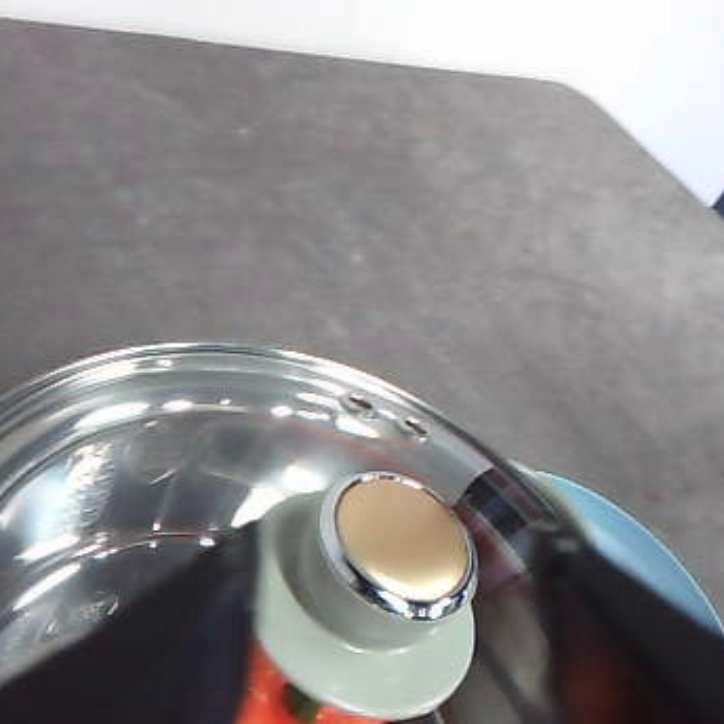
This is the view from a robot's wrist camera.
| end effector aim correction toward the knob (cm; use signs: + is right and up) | [-0.3, -6.1] |
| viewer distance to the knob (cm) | 23.7 |
